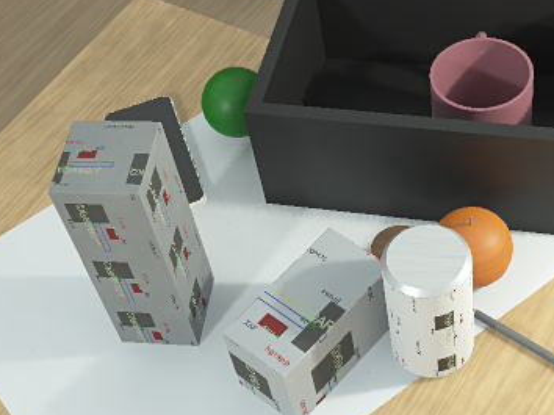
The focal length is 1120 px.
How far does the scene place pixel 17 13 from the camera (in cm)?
248.8

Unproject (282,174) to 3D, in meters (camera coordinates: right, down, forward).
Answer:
(0.005, -0.029, 0.982)

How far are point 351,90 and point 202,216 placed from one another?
0.651 ft

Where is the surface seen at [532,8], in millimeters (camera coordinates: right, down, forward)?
(230, -179, 1006)

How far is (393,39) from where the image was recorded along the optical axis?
1.081 metres

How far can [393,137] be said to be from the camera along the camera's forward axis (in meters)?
0.905

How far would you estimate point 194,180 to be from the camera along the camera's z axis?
1.041 metres

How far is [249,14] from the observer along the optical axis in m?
2.371

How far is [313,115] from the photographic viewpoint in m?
0.915

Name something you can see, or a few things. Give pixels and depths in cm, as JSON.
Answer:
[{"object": "pen", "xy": [528, 343], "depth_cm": 88.0}, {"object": "ball", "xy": [227, 101], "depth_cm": 102.8}, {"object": "box", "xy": [133, 229], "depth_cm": 81.5}]

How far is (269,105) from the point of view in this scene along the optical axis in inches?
36.60

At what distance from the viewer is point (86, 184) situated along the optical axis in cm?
79.4
